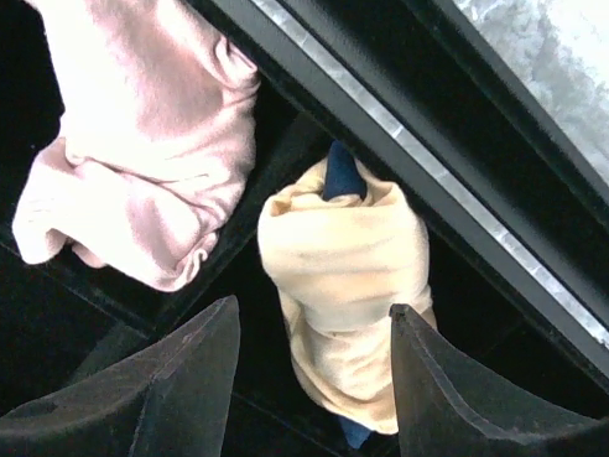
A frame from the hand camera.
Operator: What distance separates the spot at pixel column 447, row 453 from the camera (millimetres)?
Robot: 71mm
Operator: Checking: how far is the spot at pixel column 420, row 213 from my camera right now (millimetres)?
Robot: 135mm
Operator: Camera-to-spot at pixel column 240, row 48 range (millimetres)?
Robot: 117mm
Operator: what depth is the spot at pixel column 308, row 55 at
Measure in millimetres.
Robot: 116mm
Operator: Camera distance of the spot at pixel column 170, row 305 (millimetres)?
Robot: 152mm
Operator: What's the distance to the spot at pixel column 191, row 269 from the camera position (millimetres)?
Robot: 150mm
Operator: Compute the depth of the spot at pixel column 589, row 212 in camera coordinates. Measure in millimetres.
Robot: 123mm
